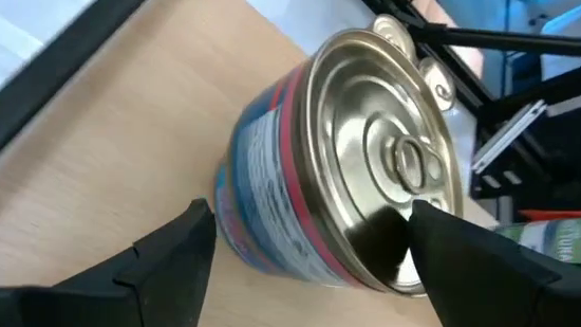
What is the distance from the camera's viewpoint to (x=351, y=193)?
0.10 metres

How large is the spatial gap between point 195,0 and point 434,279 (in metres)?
0.17

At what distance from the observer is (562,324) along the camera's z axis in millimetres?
55

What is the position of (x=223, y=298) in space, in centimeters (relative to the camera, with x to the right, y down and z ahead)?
(-3.0, 6.0, 15.0)

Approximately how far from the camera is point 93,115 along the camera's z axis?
137 mm

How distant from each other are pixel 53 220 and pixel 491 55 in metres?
0.86

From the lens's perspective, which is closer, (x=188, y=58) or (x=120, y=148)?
(x=120, y=148)

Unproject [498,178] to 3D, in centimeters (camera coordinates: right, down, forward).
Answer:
(45.1, 3.2, 75.5)

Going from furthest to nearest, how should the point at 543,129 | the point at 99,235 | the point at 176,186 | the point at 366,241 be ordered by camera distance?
the point at 543,129, the point at 176,186, the point at 99,235, the point at 366,241

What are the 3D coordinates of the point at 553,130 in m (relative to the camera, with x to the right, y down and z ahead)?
(0.579, -0.072, 0.767)

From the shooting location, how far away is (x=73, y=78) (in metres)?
0.14

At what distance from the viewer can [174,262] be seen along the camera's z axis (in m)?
0.07

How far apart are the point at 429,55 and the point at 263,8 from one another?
31.8 centimetres

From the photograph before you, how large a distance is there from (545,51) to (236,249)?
0.58 metres

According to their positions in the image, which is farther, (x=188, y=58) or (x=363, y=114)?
(x=188, y=58)

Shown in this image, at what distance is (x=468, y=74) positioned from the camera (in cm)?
63.5

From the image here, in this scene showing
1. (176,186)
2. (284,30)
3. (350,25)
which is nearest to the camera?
(176,186)

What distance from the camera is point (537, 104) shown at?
584mm

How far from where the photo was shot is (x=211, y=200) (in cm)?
15.8

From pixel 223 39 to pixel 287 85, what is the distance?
9.5 centimetres

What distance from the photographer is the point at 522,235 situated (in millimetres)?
228

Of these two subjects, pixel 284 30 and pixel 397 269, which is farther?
pixel 284 30

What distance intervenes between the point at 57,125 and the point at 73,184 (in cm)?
2.4
